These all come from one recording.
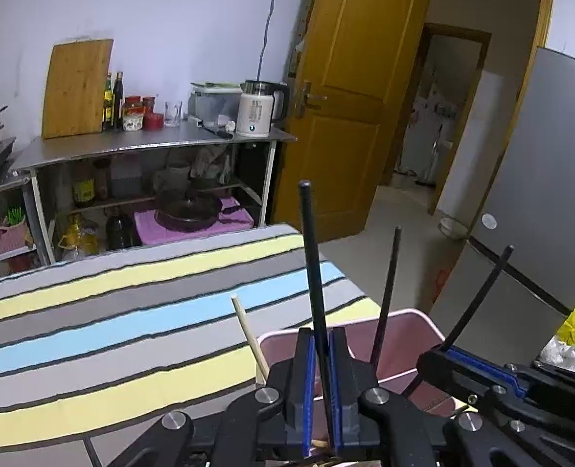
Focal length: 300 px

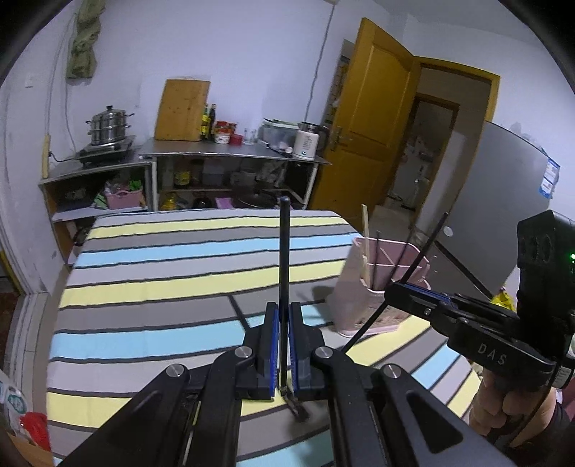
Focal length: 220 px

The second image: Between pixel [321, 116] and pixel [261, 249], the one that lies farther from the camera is pixel [321, 116].
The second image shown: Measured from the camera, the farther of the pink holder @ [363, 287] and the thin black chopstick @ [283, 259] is the pink holder.
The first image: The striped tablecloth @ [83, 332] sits 31 centimetres from the camera.
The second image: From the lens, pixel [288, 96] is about 139 centimetres away.
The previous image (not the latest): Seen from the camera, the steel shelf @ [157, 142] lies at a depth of 101 centimetres.
